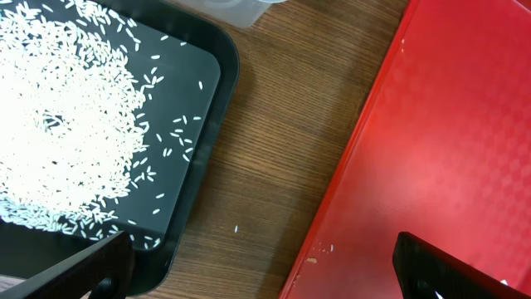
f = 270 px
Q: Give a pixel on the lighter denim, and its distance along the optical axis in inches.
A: No lighter denim in view, so I can't say.
